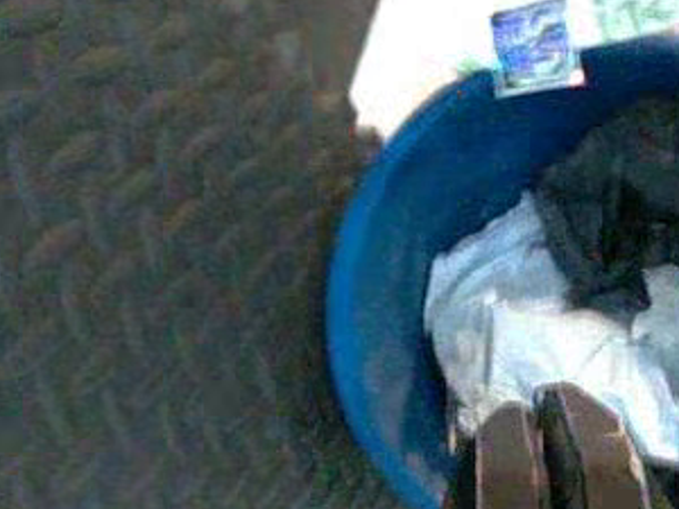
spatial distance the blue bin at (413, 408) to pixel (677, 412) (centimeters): 16.8
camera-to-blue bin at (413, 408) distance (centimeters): 57.2
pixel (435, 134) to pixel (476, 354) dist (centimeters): 15.7
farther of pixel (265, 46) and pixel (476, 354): pixel (476, 354)
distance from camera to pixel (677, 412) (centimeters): 55.8
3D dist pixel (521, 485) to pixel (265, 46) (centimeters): 40.2
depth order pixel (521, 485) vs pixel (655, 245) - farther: pixel (655, 245)
